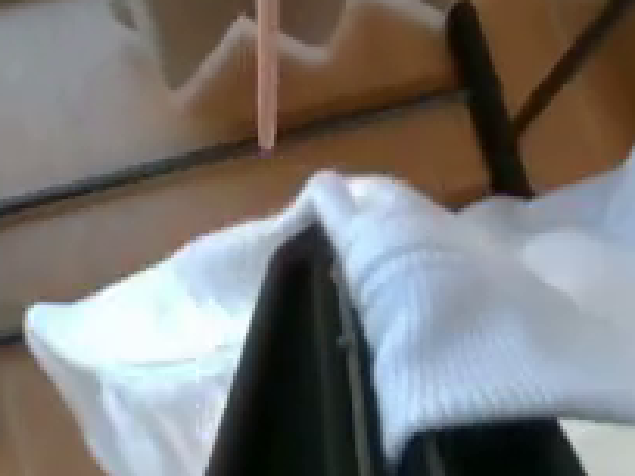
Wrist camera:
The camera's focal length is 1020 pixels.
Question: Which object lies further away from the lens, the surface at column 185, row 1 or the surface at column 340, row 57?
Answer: In this photo, of the surface at column 185, row 1 and the surface at column 340, row 57, the more distant one is the surface at column 340, row 57.

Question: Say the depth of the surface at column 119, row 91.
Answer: The estimated depth of the surface at column 119, row 91 from the camera is 1.31 meters.

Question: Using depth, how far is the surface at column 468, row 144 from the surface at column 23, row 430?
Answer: A straight line from the surface at column 468, row 144 to the surface at column 23, row 430 would be 0.67 meters long.

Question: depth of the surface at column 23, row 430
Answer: From the viewpoint of this photo, the surface at column 23, row 430 is 1.22 meters away.

